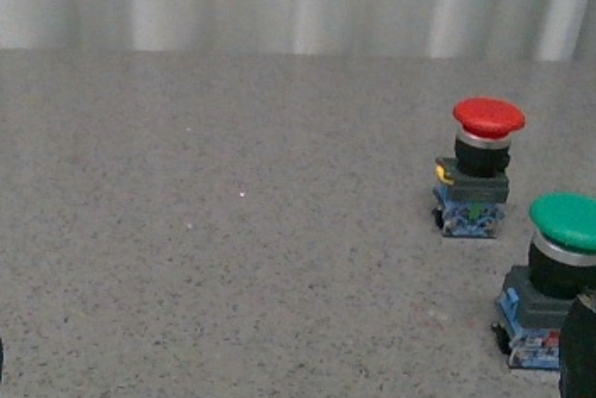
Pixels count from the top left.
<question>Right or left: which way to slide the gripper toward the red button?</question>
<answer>Right</answer>
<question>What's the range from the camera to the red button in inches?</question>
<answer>14.2 in</answer>
